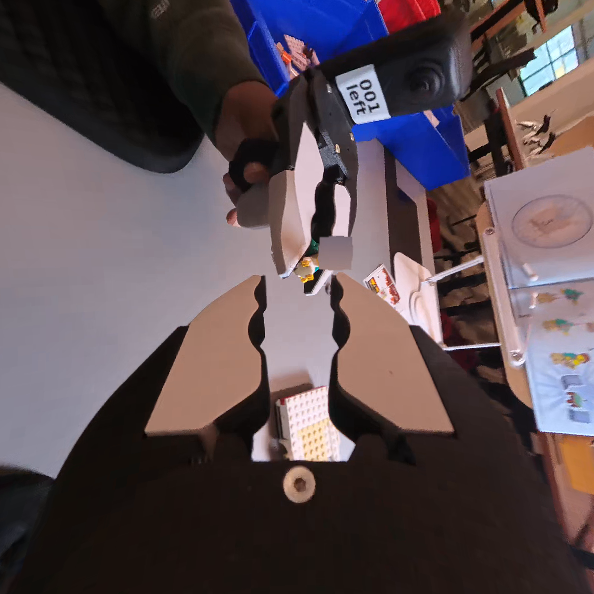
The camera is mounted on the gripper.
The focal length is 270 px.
Please determine whether the blue bin seen at column 326, row 25 is closer to the camera than the instruction booklet seen at column 577, row 374. (Y/N)
Answer: N
Tell me how far into the scene pixel column 586, row 48 sits, measured from the camera.
Answer: 155.5 in
Please report the distance between the lens and the minifigure seen at column 307, row 269.
Answer: 5.9 in
For this image, determine the depth of pixel column 90, row 113.
Answer: 8.4 in
What is the Euclidean distance between the blue bin seen at column 326, row 25 and the minifigure seen at column 307, row 269?
Answer: 22.0 in
